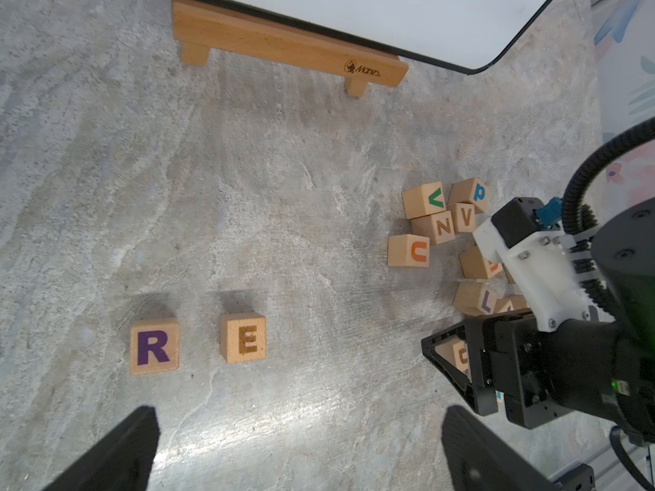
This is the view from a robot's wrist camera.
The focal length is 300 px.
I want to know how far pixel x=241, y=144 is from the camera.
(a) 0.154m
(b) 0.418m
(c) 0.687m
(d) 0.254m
(d) 0.254m

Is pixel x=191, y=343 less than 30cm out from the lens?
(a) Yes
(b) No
(a) Yes

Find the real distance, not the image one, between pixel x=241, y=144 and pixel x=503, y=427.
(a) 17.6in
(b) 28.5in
(a) 17.6in

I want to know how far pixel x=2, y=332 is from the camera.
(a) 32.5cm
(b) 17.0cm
(b) 17.0cm

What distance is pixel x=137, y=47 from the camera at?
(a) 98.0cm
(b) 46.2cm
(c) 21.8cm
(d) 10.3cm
(c) 21.8cm

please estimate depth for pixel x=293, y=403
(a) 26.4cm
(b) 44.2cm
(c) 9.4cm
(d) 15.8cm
(a) 26.4cm

